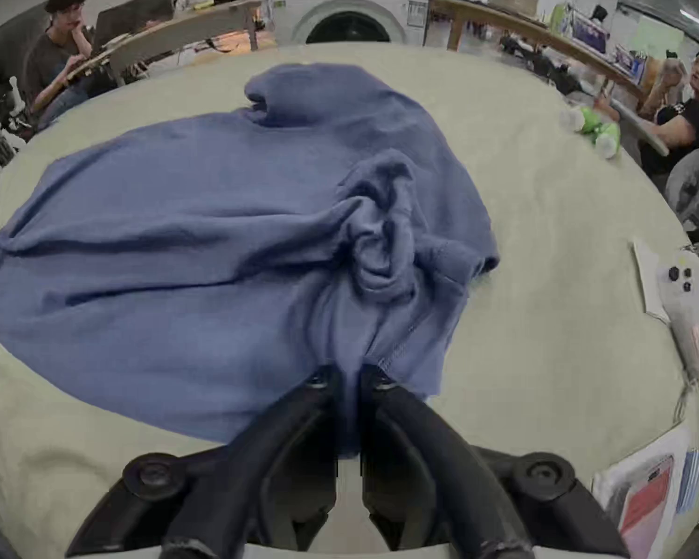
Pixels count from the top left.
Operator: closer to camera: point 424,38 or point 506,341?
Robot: Point 506,341
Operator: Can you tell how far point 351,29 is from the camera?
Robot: About 715 millimeters
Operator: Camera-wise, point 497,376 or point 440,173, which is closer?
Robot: Point 497,376
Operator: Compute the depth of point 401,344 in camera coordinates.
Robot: About 123 millimeters
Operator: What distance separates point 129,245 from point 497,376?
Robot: About 236 millimeters
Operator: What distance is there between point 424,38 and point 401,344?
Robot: About 1181 millimeters
